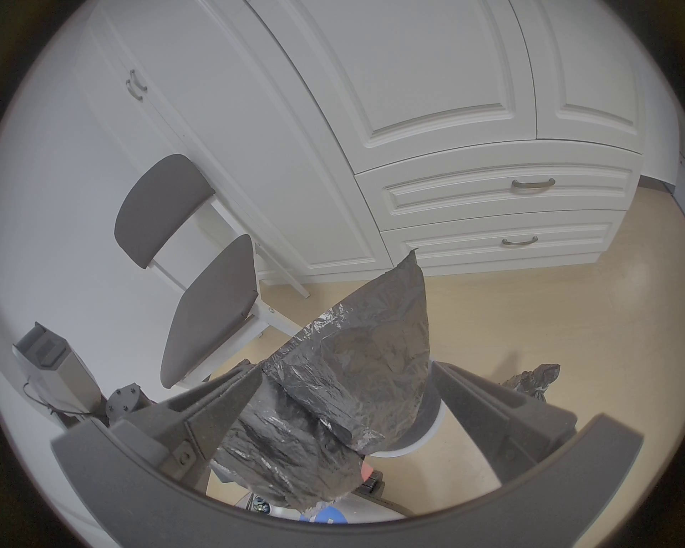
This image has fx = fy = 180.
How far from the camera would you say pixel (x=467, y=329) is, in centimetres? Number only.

48.7

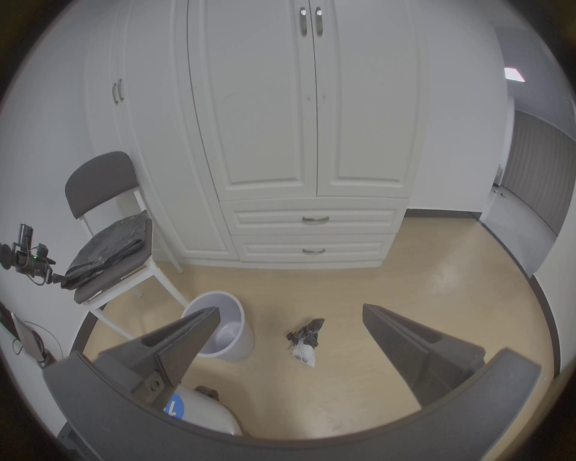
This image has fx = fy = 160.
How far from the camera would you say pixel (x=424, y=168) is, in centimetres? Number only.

91.8

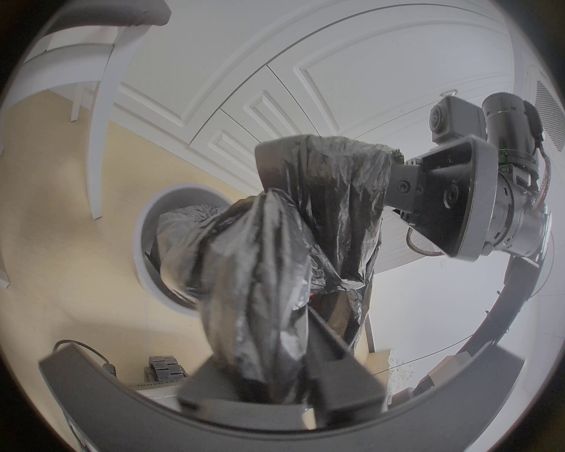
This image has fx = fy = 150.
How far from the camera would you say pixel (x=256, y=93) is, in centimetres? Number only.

34.7

